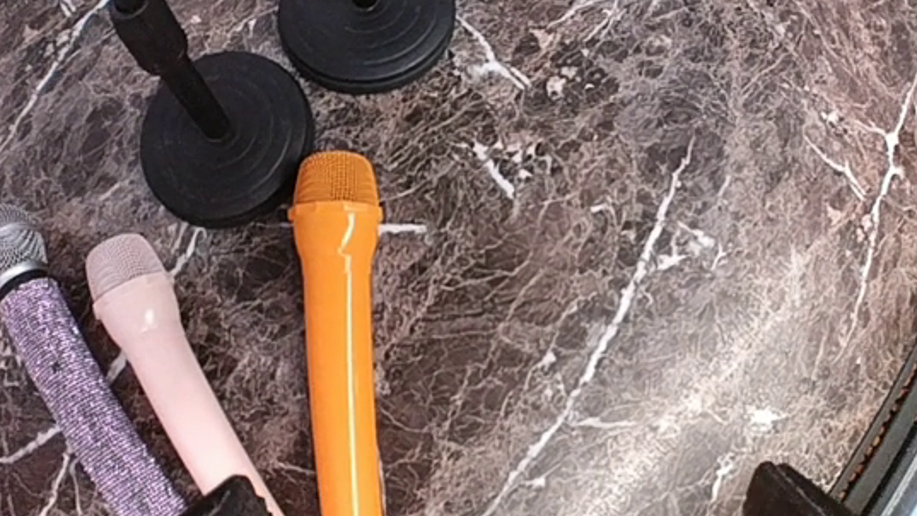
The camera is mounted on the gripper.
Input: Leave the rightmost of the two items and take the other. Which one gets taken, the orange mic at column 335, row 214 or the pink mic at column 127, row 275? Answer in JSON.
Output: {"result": "the pink mic"}
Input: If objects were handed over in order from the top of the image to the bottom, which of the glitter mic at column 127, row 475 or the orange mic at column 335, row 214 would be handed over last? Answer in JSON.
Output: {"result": "the glitter mic"}
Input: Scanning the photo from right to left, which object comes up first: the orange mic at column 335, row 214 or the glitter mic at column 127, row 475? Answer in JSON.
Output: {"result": "the orange mic"}
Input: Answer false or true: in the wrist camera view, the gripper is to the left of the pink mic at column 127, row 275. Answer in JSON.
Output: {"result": "false"}
